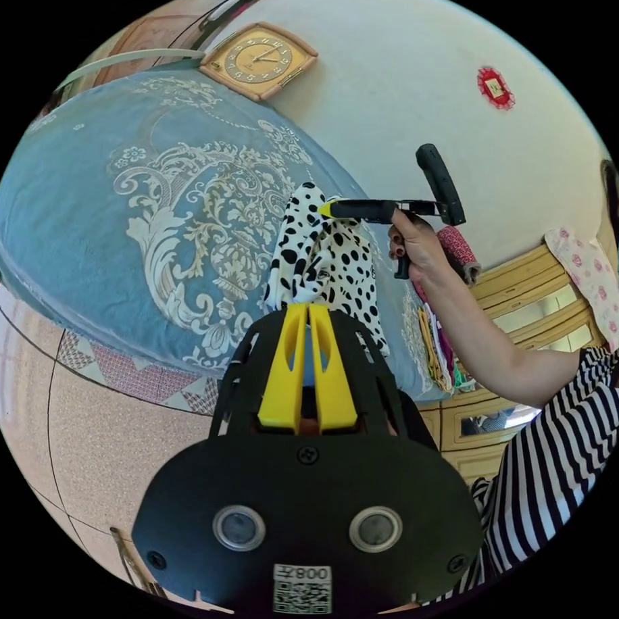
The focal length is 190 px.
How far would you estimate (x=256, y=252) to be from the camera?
11.60 inches

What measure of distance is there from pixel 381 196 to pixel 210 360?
4.468 ft

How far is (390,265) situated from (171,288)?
913mm

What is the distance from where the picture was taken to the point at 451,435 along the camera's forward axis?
4.171 feet

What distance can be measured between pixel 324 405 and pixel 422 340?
1.026 metres

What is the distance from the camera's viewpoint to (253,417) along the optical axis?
62mm

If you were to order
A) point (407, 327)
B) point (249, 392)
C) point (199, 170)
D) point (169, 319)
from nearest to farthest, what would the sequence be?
1. point (249, 392)
2. point (169, 319)
3. point (199, 170)
4. point (407, 327)

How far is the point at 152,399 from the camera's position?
1.674 ft

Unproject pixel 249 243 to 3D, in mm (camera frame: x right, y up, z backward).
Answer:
(-98, 108, -291)

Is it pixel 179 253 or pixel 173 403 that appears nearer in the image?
pixel 179 253

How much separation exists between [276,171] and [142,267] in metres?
0.447

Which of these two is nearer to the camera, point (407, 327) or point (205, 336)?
point (205, 336)

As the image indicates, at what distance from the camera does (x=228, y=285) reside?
0.233 meters

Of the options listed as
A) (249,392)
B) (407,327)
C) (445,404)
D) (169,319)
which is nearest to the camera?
(249,392)

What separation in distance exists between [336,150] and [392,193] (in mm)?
476

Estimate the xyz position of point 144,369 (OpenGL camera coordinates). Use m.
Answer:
(-0.619, -0.224, -0.525)

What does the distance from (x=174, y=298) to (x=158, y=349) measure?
0.221ft

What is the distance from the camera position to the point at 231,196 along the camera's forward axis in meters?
0.289

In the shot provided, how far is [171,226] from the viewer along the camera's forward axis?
19.6 cm

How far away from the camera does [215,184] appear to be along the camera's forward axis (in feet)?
0.874

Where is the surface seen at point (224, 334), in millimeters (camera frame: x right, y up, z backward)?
(-104, -31, -216)

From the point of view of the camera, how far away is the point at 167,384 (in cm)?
57.3

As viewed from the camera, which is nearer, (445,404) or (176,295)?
(176,295)
